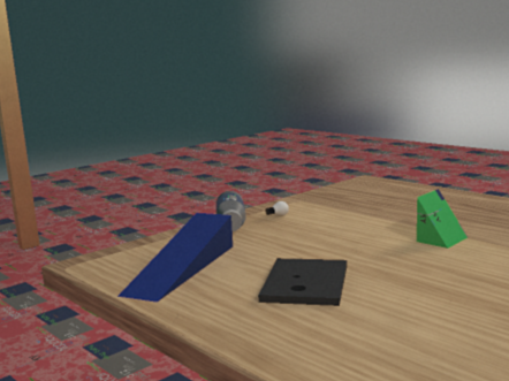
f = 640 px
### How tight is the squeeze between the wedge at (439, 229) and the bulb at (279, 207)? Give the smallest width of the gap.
0.23 m

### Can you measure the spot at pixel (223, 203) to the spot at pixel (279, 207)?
0.10 m

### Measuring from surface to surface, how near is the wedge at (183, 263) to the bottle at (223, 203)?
0.04 m

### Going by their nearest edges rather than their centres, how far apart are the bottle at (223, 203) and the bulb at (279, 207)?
0.03 m

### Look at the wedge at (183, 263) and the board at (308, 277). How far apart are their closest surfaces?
0.08 m

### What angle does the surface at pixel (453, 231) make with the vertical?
37 deg

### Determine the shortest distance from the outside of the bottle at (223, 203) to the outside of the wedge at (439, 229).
0.25 m

